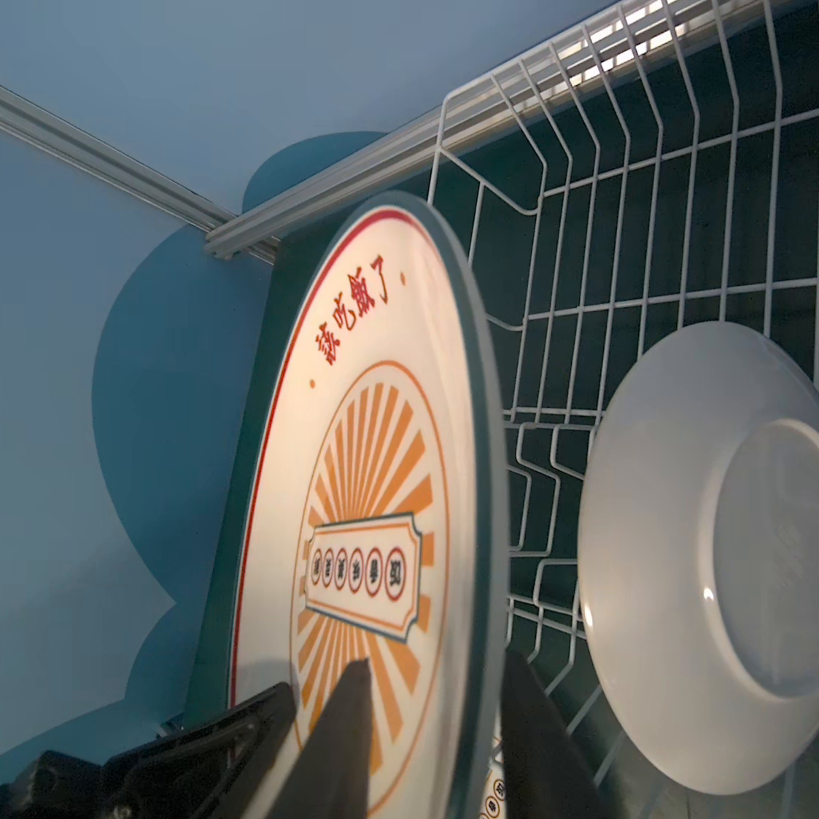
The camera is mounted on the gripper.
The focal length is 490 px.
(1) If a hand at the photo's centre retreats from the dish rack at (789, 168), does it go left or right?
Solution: left
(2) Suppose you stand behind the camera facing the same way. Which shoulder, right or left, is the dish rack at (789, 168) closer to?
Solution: right
